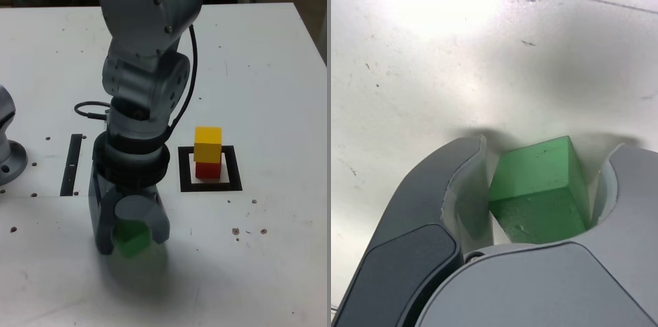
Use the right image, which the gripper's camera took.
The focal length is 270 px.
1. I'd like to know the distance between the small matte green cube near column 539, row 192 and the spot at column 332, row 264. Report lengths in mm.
306 millimetres.
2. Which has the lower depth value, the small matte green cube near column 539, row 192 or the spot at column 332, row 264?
The small matte green cube near column 539, row 192.
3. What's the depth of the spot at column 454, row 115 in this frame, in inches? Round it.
6 inches.
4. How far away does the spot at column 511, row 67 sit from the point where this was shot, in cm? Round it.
13 centimetres.
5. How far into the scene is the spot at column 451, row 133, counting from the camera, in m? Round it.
0.16 metres.
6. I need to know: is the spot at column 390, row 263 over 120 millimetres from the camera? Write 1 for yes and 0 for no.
0
